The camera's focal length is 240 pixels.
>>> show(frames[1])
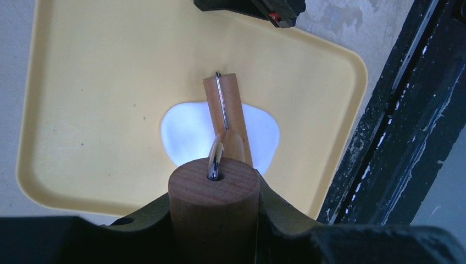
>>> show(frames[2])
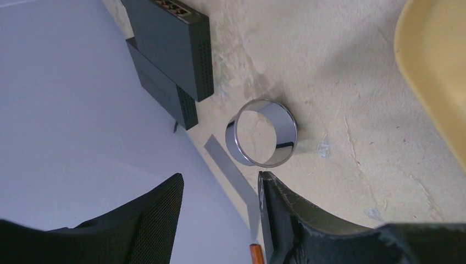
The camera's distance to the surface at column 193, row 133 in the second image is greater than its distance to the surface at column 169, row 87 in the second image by 10.9 centimeters.
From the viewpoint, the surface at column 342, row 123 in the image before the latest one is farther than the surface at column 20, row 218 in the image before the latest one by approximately 24.4 centimeters.
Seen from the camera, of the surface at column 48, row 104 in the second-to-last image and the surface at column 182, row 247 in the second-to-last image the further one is the surface at column 48, row 104 in the second-to-last image.
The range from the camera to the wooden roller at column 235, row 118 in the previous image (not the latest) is 22.5 centimeters.
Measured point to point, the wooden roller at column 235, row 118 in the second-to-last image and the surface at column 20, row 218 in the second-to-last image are 19.5 centimeters apart.
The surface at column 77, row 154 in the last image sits 43.7 centimeters from the camera.
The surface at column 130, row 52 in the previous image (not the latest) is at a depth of 20.7 centimeters.
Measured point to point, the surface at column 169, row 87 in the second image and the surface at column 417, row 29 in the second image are 30.5 centimeters apart.
